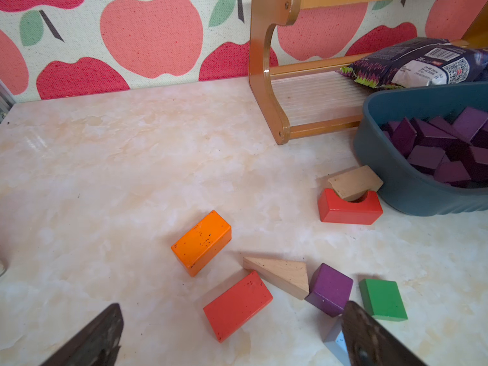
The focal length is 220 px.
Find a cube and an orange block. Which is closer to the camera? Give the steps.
Cube: pixel (331, 285), depth ≈ 19.3 cm
Orange block: pixel (204, 241), depth ≈ 22.0 cm
Depths: 19.3 < 22.0
Closer to the camera: cube
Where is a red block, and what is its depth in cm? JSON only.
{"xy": [361, 211], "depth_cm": 23.7}
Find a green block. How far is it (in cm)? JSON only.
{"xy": [382, 301], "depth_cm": 19.7}
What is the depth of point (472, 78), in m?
0.311
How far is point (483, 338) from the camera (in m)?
0.192
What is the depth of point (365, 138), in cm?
26.6
